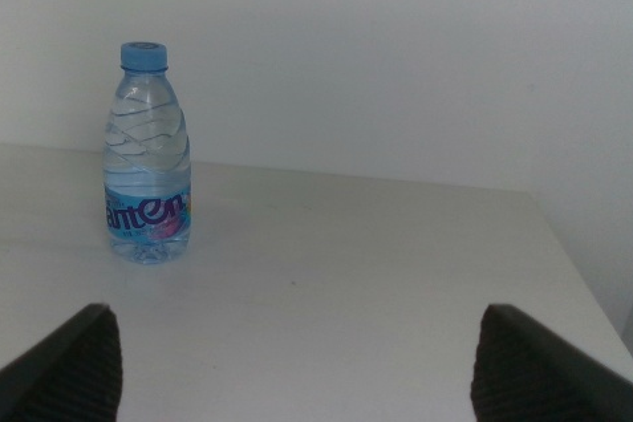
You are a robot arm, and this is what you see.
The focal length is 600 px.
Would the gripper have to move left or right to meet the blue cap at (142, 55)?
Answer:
Left, as far as I can tell.
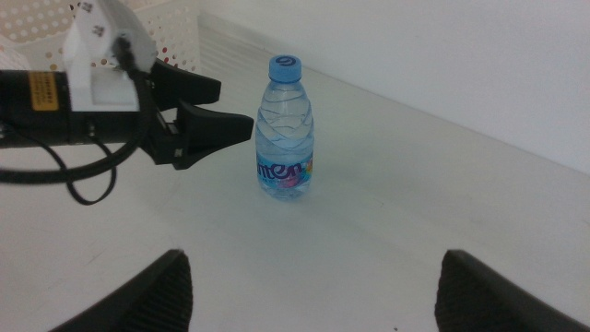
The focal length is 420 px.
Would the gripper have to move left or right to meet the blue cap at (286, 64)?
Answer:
Left, as far as I can tell.
